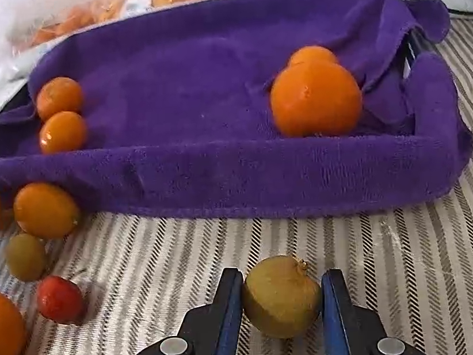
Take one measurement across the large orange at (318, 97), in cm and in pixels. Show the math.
Actual size: about 4.2 cm
Endpoints: (270, 99), (362, 96)
Size in the image = sqrt((362 - 270)^2 + (99 - 96)^2) = 92 px
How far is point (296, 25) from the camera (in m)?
0.270
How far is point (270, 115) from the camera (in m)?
0.195
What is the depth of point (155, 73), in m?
0.265
